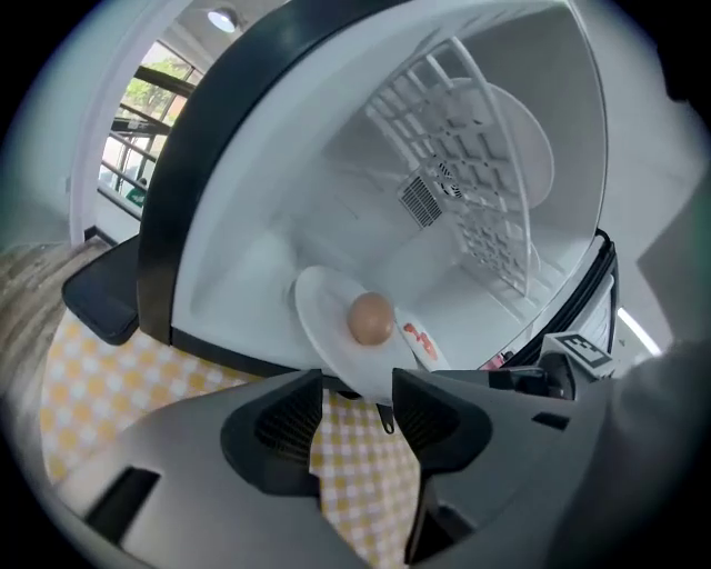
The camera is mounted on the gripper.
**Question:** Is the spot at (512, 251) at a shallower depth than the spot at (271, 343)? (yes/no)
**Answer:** no

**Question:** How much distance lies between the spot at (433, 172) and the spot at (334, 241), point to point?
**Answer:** Looks like 18.6 cm.

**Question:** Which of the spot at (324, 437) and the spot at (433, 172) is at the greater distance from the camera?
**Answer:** It's the spot at (433, 172).

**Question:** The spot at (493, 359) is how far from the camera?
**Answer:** Its depth is about 23.0 cm.

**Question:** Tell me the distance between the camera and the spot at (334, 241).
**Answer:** 26.8 cm from the camera.

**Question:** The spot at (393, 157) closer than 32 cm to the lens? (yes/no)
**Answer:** yes

